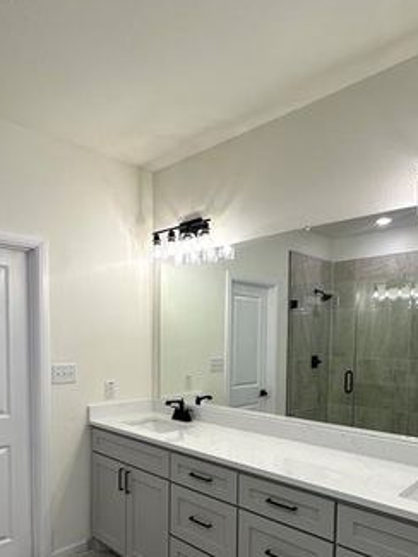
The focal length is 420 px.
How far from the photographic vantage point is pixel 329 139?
2334mm

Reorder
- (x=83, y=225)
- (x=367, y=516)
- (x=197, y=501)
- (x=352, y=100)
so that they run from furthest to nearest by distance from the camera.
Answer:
(x=83, y=225)
(x=352, y=100)
(x=197, y=501)
(x=367, y=516)

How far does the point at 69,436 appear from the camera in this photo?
2474mm

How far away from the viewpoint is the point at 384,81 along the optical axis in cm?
217

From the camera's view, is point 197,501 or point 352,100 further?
point 352,100

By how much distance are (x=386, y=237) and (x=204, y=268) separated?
113cm

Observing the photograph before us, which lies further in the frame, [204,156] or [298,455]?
[204,156]

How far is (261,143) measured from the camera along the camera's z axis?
2613 mm

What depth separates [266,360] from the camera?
97.7 inches

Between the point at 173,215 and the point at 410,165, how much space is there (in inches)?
57.9

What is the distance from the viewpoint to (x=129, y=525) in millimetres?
2222

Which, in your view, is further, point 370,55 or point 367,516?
point 370,55

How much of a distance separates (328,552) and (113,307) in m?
1.93

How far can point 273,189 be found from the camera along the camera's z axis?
99.9 inches

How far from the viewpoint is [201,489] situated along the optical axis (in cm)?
190

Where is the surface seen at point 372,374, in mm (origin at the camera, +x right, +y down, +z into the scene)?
(781, 484, 2065)

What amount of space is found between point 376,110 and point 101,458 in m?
2.37

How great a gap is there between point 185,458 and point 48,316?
3.87 ft

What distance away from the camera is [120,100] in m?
2.35

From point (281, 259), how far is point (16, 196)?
60.6 inches

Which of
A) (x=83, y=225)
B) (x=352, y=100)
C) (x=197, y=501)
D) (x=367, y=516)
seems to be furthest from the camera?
(x=83, y=225)

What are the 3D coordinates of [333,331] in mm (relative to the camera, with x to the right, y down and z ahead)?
(636, 302, 2255)

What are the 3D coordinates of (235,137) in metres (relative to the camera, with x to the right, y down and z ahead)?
(0.14, -0.78, 2.74)
